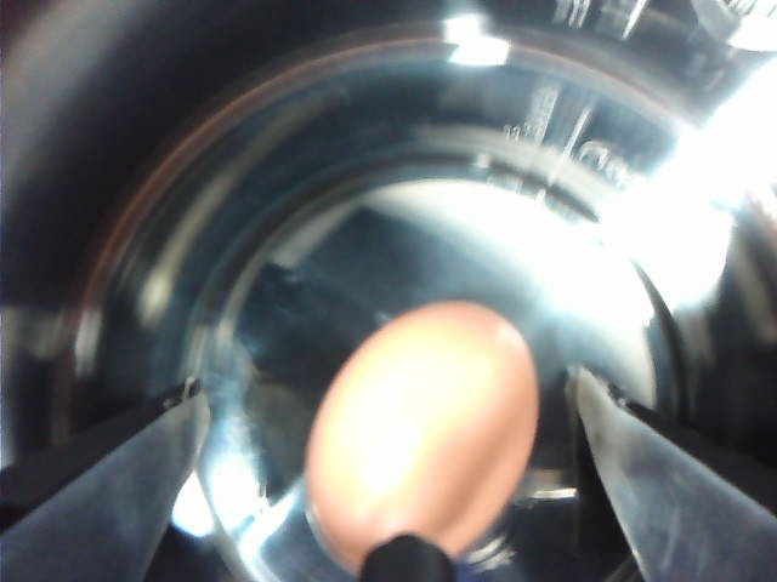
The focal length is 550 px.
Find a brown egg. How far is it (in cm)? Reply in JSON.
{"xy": [421, 437], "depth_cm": 9.7}
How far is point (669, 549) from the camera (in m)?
0.10
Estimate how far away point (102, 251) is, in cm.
13.9
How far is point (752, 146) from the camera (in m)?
0.12
